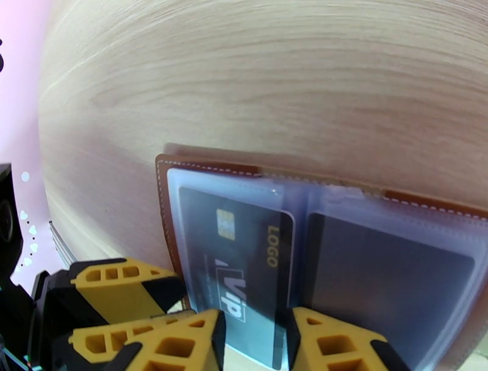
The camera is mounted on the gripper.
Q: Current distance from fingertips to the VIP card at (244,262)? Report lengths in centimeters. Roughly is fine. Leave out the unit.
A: 2
